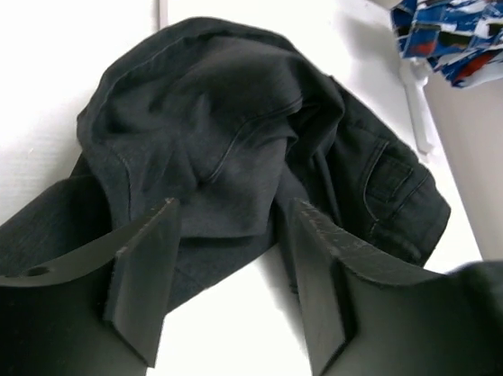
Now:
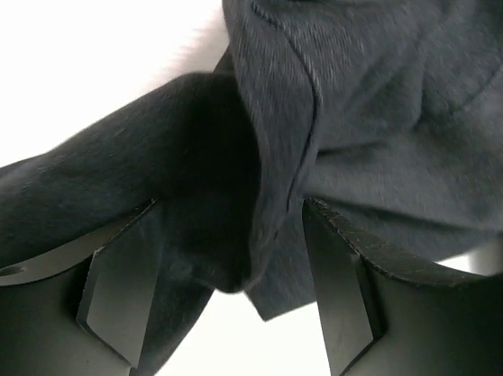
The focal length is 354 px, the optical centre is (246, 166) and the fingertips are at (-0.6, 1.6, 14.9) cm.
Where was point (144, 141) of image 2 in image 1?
[47, 222]
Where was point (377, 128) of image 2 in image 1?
[176, 191]
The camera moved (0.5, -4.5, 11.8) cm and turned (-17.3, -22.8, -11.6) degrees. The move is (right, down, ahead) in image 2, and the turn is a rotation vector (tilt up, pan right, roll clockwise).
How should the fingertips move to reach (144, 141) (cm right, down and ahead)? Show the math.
Match in image 1: (47, 222)
Lens distortion: too large to triangulate
Estimated depth ≈ 13.6 cm
Right of the camera = (x - centre x) · depth / focal length = (144 - 246) · 13.6 / 354 = -3.9 cm
Down from the camera = (y - centre y) · depth / focal length = (141 - 166) · 13.6 / 354 = -1.0 cm
From the fingertips = (right, down, depth) - fingertips = (-3.9, -1.0, 13.6) - (-0.6, 1.6, 14.9) = (-3.3, -2.6, -1.3) cm
Between the fingers? no
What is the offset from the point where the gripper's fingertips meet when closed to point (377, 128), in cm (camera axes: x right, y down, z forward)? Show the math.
Match in image 1: (176, 191)
Lens distortion: small
Corrected for the turn = (176, 191) rotated by (17.3, 22.8, 11.6) degrees = (327, 81)
Disparity in x = 327 - 377 = -50 px
Pixels from centre = 327 - 246 = 81 px
Depth = (focal length · move right - pixels from centre · move ahead) / disparity = (354 · 0.5 - 81 · 11.8) / (-50) = (177 - 955.8) / (-50) = -778.8 / (-50) = 15.6 cm
Right of the camera = (x - centre x) · depth / focal length = (377 - 246) · 15.6 / 354 = 5.8 cm
Down from the camera = (y - centre y) · depth / focal length = (128 - 166) · 15.6 / 354 = -1.7 cm
From the fingertips = (right, down, depth) - fingertips = (5.8, -1.7, 15.6) - (-0.6, 1.6, 14.9) = (6.4, -3.3, 0.7) cm
Between the fingers? no
